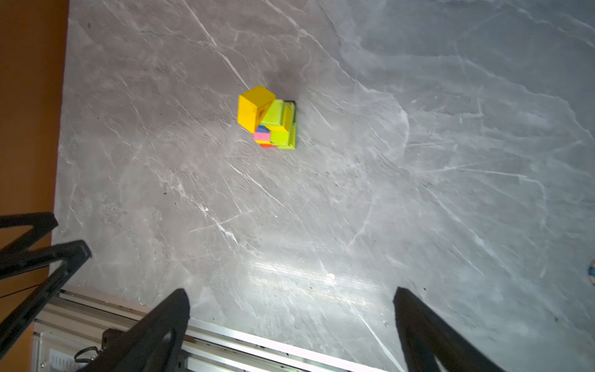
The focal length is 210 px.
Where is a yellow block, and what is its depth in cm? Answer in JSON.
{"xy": [255, 101], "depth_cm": 25.3}
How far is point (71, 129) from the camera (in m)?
0.475
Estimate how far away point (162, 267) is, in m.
0.413
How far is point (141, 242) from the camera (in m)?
0.425
